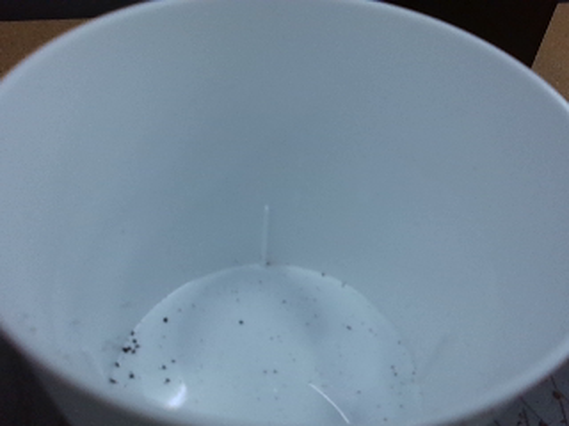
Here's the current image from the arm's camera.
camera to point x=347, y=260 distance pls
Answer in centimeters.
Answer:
12.4 cm.
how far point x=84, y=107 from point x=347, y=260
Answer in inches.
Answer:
2.7 in.
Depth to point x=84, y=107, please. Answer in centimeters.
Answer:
7.7 cm.
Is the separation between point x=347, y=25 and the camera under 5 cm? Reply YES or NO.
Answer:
NO.
